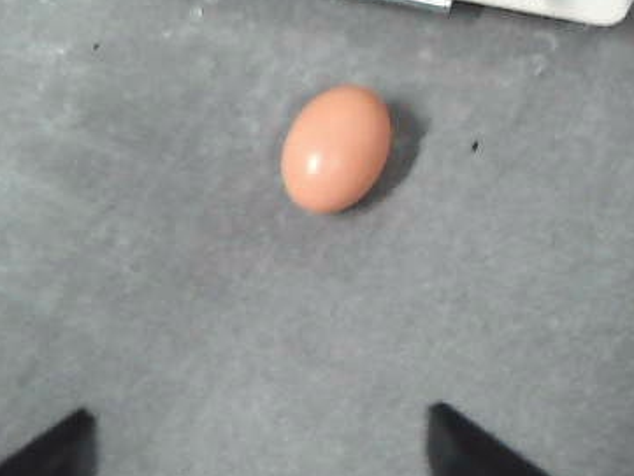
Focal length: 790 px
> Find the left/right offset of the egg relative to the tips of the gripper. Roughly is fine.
3 cm right
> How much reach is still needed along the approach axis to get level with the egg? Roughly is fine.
21 cm
